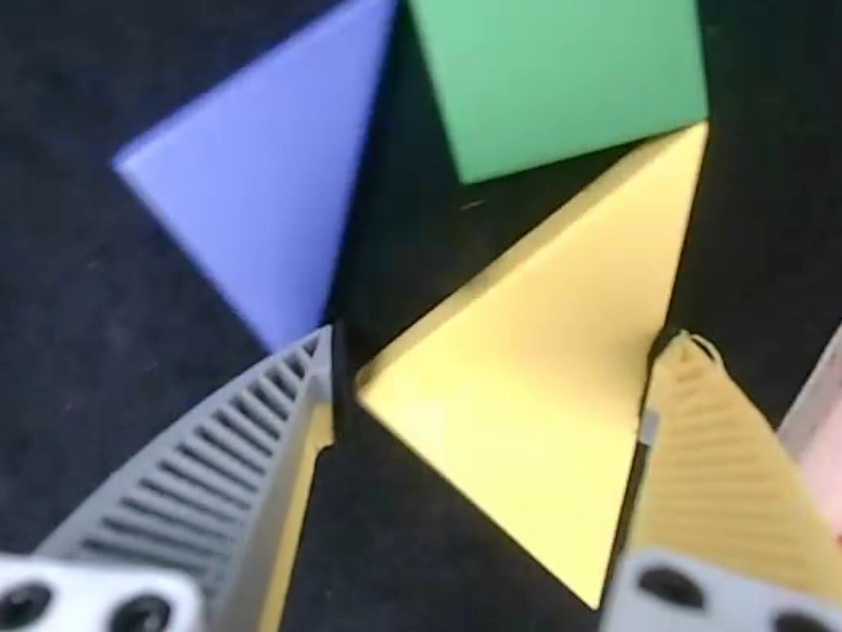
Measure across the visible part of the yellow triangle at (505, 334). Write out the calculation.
Actual size ≈ 3.7 cm
Endpoints: (425, 316), (646, 366)
Apparent size = √((646 - 425)² + (366 - 316)²) = 227 px
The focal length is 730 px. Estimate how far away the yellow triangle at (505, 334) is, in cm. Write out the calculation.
Distance from the camera = focal length · actual size / apparent size = 730 · 3.7 / 227 = 11.9 cm
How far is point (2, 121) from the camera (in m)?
0.108
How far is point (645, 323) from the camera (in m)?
0.116
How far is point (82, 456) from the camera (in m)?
0.133
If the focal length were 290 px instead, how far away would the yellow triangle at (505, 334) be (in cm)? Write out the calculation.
Distance from the camera = focal length · actual size / apparent size = 290 · 3.7 / 227 = 4.7 cm
